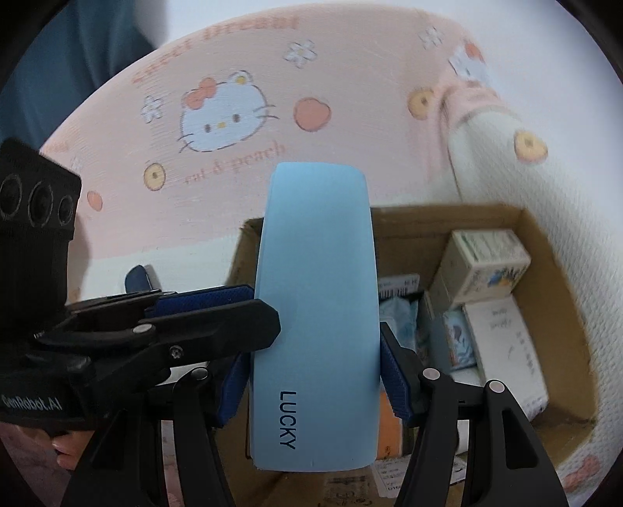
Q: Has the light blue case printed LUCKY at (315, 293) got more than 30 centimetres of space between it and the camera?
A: no
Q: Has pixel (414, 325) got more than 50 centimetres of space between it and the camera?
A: no
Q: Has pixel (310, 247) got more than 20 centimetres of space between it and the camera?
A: no
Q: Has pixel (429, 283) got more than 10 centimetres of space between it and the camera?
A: yes
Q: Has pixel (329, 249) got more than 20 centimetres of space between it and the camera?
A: no
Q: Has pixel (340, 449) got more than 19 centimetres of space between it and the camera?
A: no
